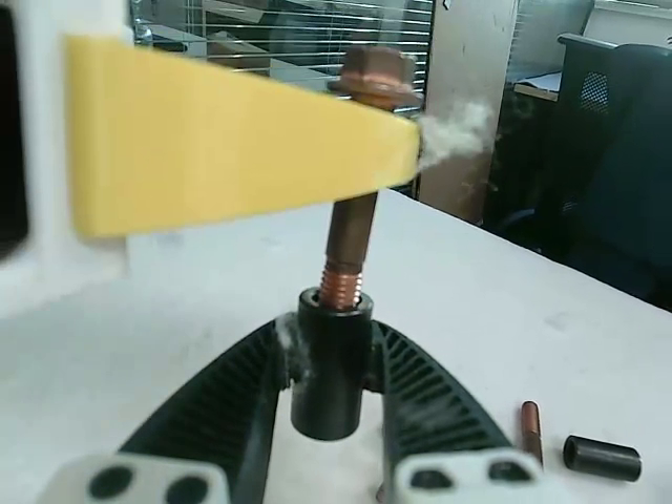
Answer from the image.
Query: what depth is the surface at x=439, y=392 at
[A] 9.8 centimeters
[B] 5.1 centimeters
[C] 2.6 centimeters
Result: A
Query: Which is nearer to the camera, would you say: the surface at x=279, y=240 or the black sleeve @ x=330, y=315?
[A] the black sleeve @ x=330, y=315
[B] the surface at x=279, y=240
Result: A
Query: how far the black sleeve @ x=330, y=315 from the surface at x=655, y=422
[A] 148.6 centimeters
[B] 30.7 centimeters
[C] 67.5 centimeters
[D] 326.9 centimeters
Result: B
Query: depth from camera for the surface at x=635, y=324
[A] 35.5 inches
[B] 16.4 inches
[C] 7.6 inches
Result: B
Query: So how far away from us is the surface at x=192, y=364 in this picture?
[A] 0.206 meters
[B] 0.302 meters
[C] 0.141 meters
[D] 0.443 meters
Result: B
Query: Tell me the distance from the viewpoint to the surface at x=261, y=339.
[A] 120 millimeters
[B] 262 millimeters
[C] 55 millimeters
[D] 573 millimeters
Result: A
